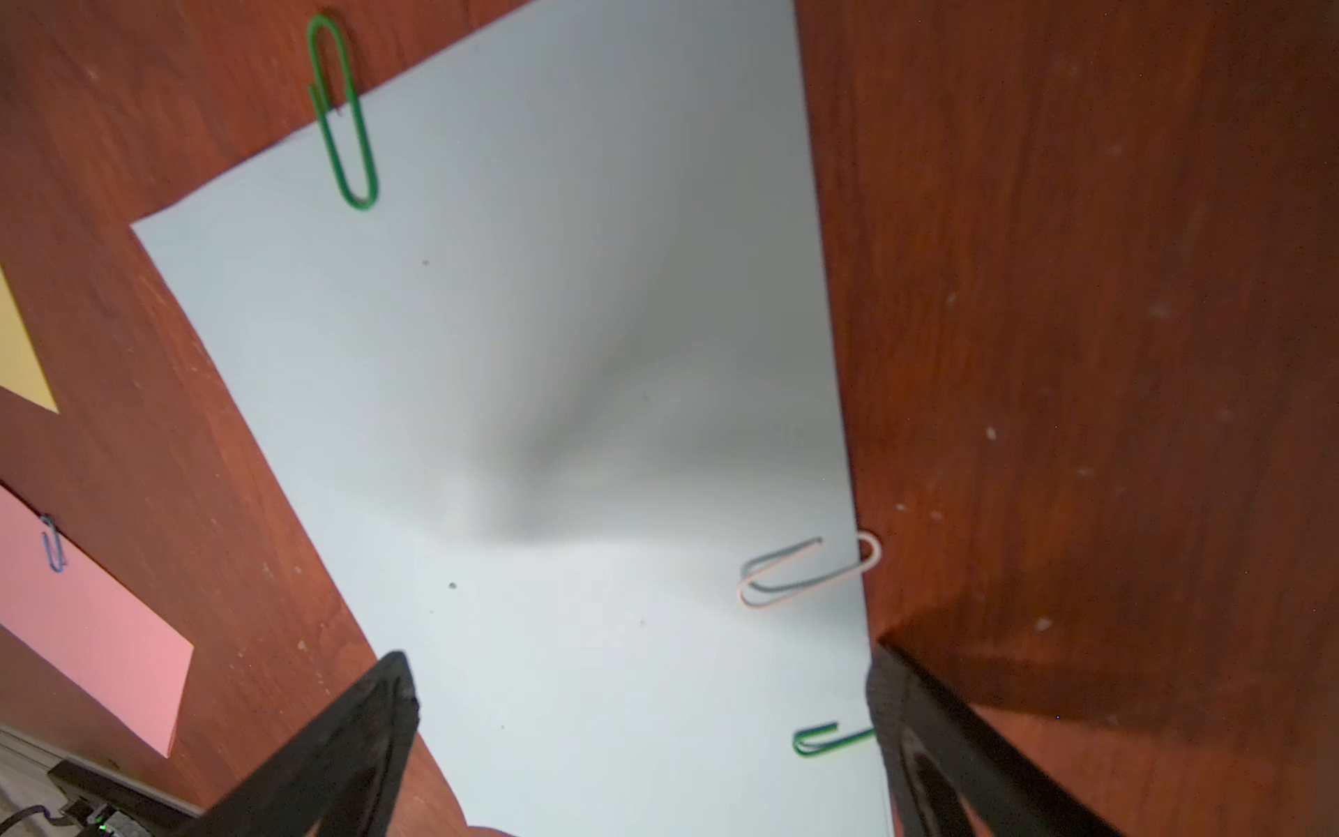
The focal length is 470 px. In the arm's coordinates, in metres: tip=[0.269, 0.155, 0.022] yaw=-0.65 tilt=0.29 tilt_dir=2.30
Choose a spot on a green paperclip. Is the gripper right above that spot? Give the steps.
Green paperclip: at (345, 116)
Going straight down, the gripper lands at: (667, 620)
Gap right in the image ≈ -0.060 m
Gap up in the image ≈ 0.096 m
Image right, in the arm's axes = (cos(yaw), sin(yaw)) = (cos(-0.65), sin(-0.65)) = (0.796, -0.605)
Image up, in the arm's axes = (-sin(yaw), cos(yaw)) = (0.605, 0.796)
Move = gap right × image right + gap up × image up = -0.060 × (0.796, -0.605) + 0.096 × (0.605, 0.796) = (0.010, 0.113) m
New position = tip + move = (0.269, 0.155) + (0.010, 0.113) = (0.279, 0.268) m
Length of the move = √(0.010² + 0.113²) = 0.113 m
Lined up (within 0.02 m)? 0.113 ≥ 0.02, so no
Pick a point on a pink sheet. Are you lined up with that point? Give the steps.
Pink sheet: at (87, 623)
Going straight down, the gripper lands at: (667, 620)
Gap right in the image ≈ -0.281 m
Gap up in the image ≈ -0.089 m
Image right, in the arm's axes = (cos(yaw), sin(yaw)) = (cos(-0.65), sin(-0.65)) = (0.796, -0.605)
Image up, in the arm's axes = (-sin(yaw), cos(yaw)) = (0.605, 0.796)
Move = gap right × image right + gap up × image up = -0.281 × (0.796, -0.605) + (-0.089) × (0.605, 0.796) = (-0.278, 0.099) m
New position = tip + move = (0.269, 0.155) + (-0.278, 0.099) = (-0.009, 0.254) m
Length of the move = √((-0.278)² + 0.099²) = 0.295 m
Lined up (within 0.02 m)? 0.295 ≥ 0.02, so no
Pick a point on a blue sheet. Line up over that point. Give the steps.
Blue sheet: at (579, 434)
Going straight down, the gripper lands at: (667, 620)
Gap right in the image ≈ -0.020 m
Gap up in the image ≈ 0.043 m
Image right, in the arm's axes = (cos(yaw), sin(yaw)) = (cos(-0.65), sin(-0.65)) = (0.796, -0.605)
Image up, in the arm's axes = (-sin(yaw), cos(yaw)) = (0.605, 0.796)
Move = gap right × image right + gap up × image up = -0.020 × (0.796, -0.605) + 0.043 × (0.605, 0.796) = (0.010, 0.046) m
New position = tip + move = (0.269, 0.155) + (0.010, 0.046) = (0.279, 0.201) m
Length of the move = √(0.010² + 0.046²) = 0.047 m
Lined up to begin with (within 0.02 m)? 0.047 ≥ 0.02, so no
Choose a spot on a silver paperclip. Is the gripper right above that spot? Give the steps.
Silver paperclip: at (809, 572)
Going straight down, the gripper lands at: (667, 620)
Gap right in the image ≈ 0.028 m
Gap up in the image ≈ 0.021 m
Image right, in the arm's axes = (cos(yaw), sin(yaw)) = (cos(-0.65), sin(-0.65)) = (0.796, -0.605)
Image up, in the arm's axes = (-sin(yaw), cos(yaw)) = (0.605, 0.796)
Move = gap right × image right + gap up × image up = 0.028 × (0.796, -0.605) + 0.021 × (0.605, 0.796) = (0.035, 0.000) m
New position = tip + move = (0.269, 0.155) + (0.035, 0.000) = (0.304, 0.155) m
Length of the move = √(0.035² + 0.000²) = 0.035 m
Lined up (within 0.02 m)? 0.035 ≥ 0.02, so no
